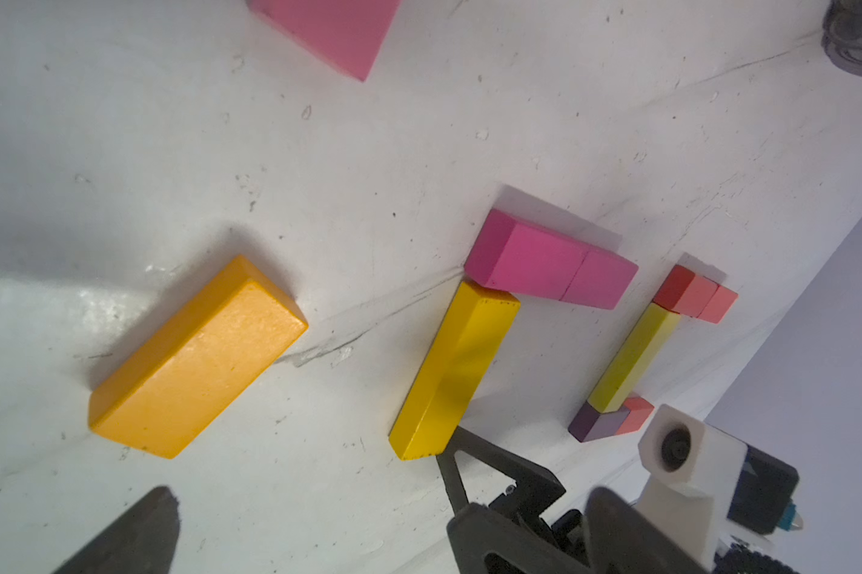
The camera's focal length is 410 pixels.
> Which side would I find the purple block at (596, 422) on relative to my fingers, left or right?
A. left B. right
B.
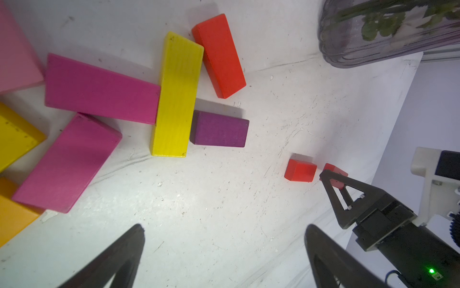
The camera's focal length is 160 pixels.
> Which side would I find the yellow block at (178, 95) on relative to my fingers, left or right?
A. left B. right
A.
